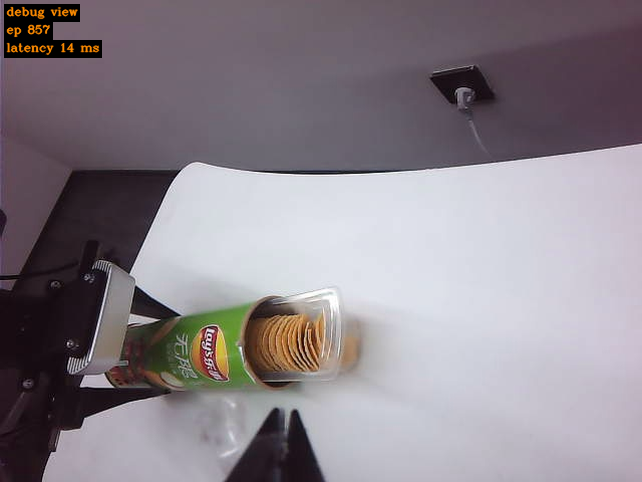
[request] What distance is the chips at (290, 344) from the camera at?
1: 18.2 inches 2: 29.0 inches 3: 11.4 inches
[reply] 3
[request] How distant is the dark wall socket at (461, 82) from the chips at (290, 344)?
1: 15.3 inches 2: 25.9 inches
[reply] 2
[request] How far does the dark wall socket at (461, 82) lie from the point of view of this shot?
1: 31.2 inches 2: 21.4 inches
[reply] 1
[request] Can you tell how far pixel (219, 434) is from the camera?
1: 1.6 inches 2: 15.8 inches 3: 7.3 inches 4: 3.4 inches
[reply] 2
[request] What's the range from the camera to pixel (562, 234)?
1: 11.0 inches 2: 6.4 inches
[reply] 1
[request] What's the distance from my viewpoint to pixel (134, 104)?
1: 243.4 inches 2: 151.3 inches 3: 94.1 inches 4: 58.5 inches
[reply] 4
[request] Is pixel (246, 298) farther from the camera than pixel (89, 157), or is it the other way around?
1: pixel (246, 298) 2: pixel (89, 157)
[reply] 2
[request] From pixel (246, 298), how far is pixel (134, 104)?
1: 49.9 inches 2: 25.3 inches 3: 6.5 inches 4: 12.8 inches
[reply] 1
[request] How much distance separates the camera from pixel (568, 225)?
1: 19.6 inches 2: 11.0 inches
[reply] 2
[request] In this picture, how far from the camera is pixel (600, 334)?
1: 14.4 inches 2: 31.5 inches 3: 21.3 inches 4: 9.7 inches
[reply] 4
